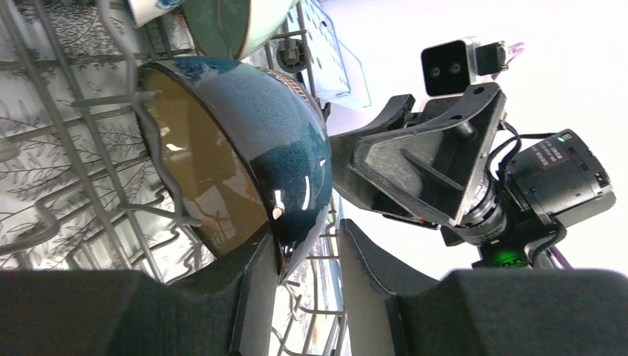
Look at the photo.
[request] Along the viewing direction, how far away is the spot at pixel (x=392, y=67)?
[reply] The depth is 71.9 cm.
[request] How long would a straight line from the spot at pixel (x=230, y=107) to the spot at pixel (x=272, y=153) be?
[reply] Best guess: 2.4 cm.
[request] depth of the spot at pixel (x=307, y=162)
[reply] Somewhere near 13.7 cm.
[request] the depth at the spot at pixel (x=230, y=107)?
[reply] 12.4 cm, roughly.
